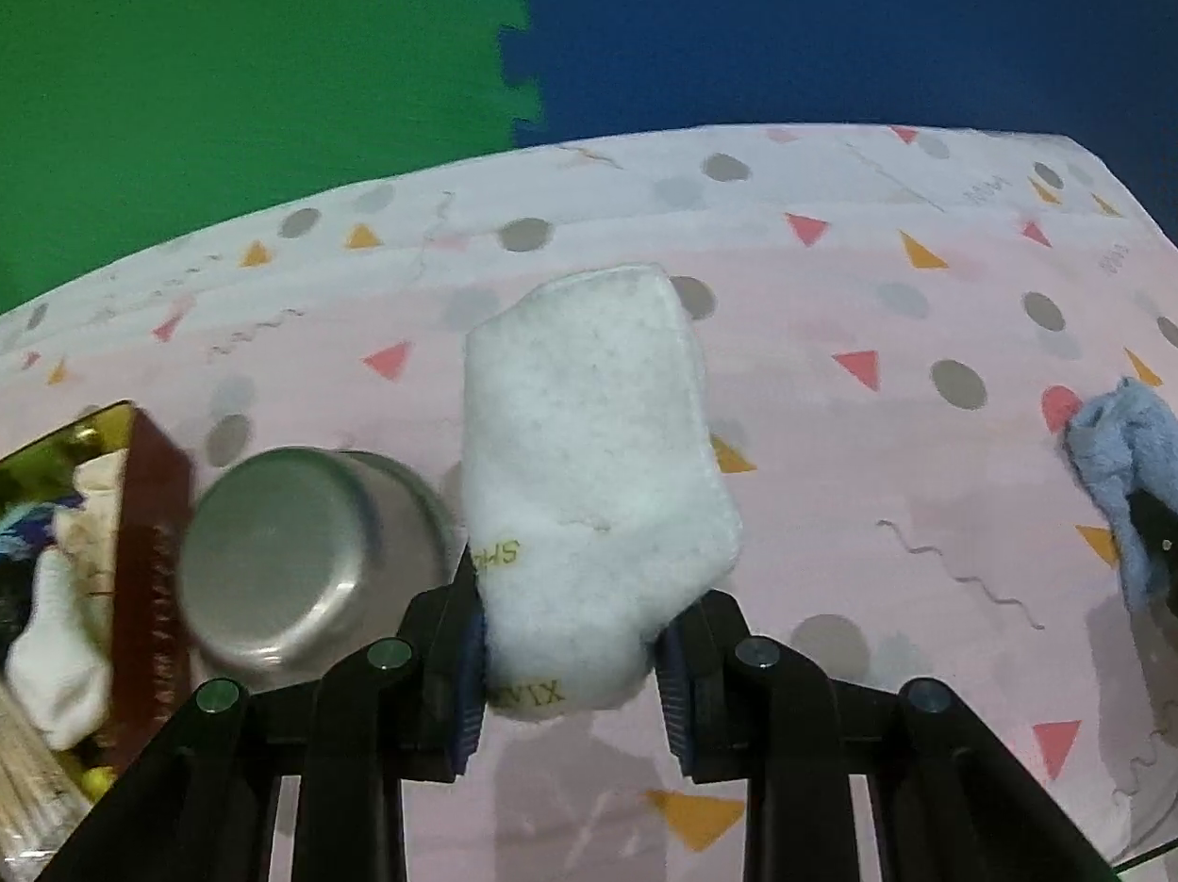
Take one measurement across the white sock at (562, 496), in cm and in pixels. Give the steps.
Physical size ≈ 4.9 cm
Edges: (462, 510), (722, 474)
Apparent size = √((722 − 462)² + (510 − 474)²) = 262 px
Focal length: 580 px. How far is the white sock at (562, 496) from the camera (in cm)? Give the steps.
Distance from the camera = focal length × physical size / apparent size = 580 × 4.9 / 262 = 10.8 cm
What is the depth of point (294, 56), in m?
0.313
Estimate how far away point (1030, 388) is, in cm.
23.4
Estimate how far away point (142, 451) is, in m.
0.213
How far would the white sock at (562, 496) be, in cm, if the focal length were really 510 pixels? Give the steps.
Distance from the camera = focal length × physical size / apparent size = 510 × 4.9 / 262 = 9.5 cm
